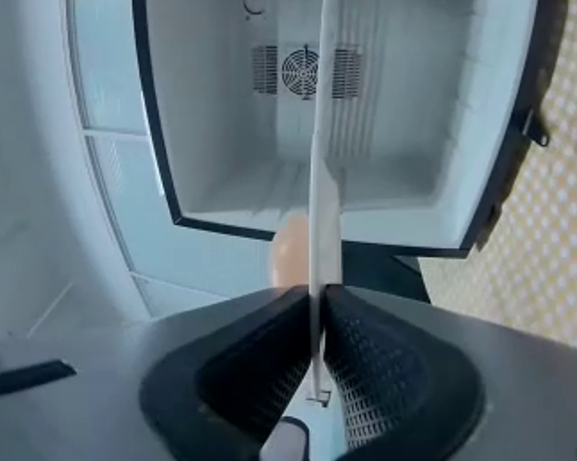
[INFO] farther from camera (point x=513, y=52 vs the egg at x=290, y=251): point x=513, y=52
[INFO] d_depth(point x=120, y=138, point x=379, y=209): 88.5 cm
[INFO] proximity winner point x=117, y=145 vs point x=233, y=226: point x=233, y=226
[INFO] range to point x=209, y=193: 43.7 cm
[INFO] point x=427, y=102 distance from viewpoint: 40.1 cm
